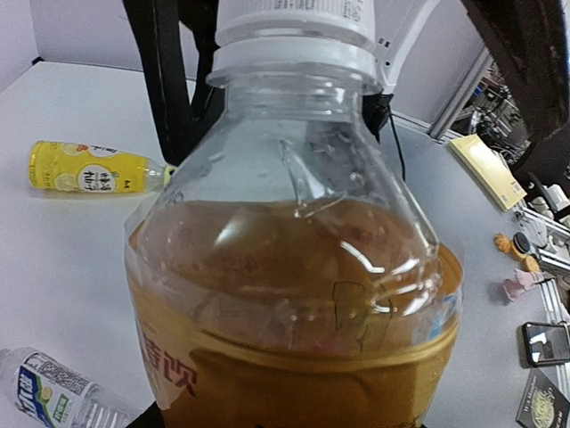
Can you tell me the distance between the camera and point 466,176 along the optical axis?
1.955 feet

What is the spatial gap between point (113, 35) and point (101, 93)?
0.17 metres

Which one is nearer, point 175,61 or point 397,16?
point 175,61

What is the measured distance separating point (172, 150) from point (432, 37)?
0.63 m

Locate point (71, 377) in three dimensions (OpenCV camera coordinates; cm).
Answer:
(-17.8, 14.6, 19.4)

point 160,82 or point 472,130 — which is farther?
point 472,130

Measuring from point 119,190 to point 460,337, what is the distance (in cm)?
51.5

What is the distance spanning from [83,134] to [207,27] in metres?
0.46

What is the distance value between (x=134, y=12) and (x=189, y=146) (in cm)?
4.5

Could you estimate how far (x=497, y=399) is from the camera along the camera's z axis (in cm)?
29.8

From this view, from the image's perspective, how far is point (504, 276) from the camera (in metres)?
0.44

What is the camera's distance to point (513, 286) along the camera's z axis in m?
0.41

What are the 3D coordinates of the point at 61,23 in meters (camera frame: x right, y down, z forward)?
(-0.524, -0.451, 0.512)

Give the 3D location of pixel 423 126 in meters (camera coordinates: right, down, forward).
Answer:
(0.354, -0.199, 0.654)

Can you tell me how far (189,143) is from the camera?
85mm

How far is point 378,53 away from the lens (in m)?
0.36

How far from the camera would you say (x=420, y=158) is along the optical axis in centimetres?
58.7

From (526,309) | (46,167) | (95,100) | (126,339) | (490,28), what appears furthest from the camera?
(95,100)

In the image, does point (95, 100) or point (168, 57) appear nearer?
point (168, 57)

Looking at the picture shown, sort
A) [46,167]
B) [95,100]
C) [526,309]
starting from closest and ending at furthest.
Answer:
[46,167] → [526,309] → [95,100]

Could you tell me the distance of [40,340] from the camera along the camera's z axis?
0.24 meters

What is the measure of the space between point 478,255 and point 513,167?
1.23 metres

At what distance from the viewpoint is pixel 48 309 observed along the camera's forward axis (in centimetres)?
26.8
